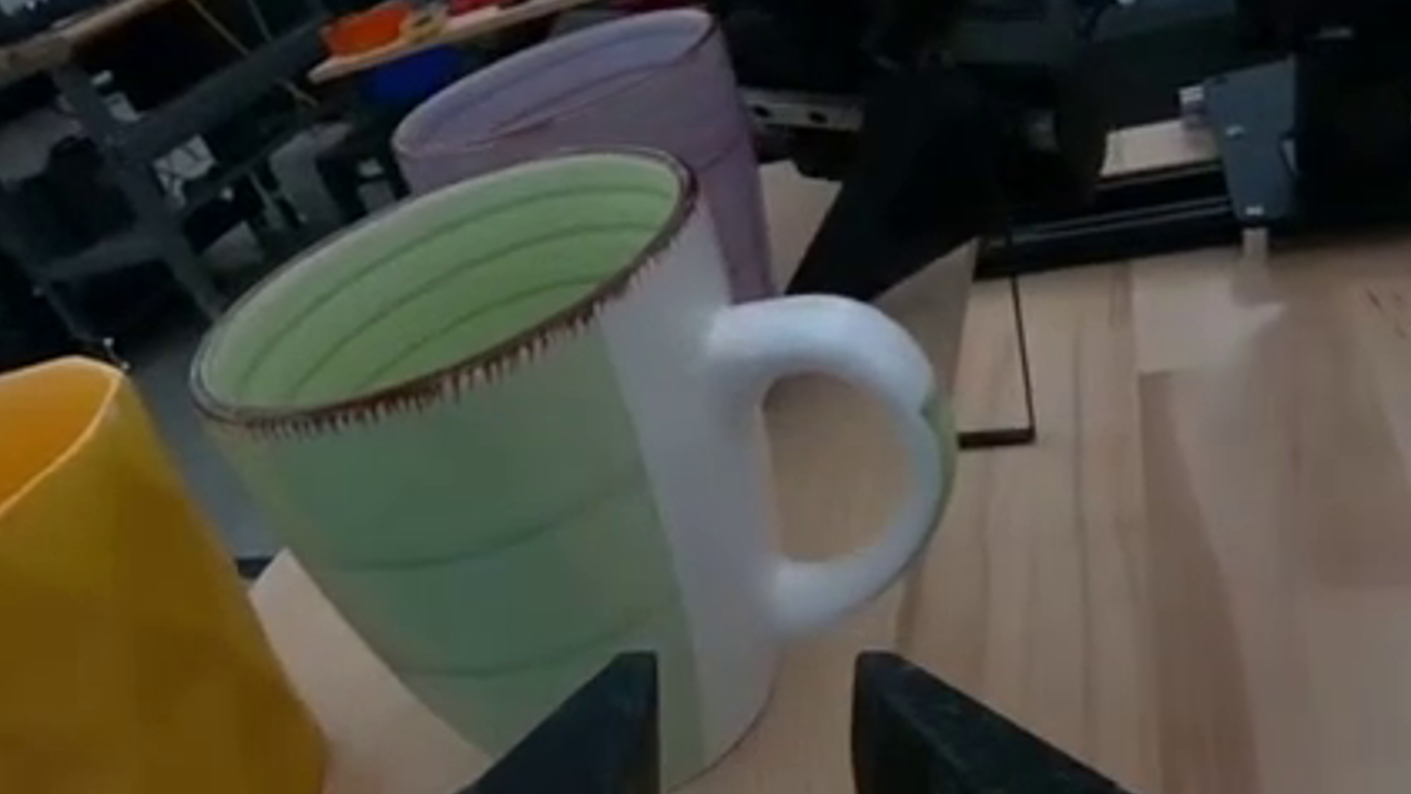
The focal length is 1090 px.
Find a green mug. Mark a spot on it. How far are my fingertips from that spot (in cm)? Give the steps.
Where the fingertips would meet: at (775, 712), depth ≈ 11.0 cm
Green mug: at (484, 380), depth ≈ 14.2 cm
Forward = object depth − fingertip depth = 14.2 − 11.0 = 3.2 cm
Right of the fingertips ≈ -3.5 cm
Down from the fingertips ≈ -3.8 cm
Total distance = √(forward² + right² + down²) = √(3.2² + (-3.5)² + (-3.8)²) = 6.1 cm
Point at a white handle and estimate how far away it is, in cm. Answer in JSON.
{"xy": [806, 333], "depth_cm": 16.2}
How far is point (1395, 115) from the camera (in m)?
0.526
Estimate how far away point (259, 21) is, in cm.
378.3
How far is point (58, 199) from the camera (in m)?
3.556
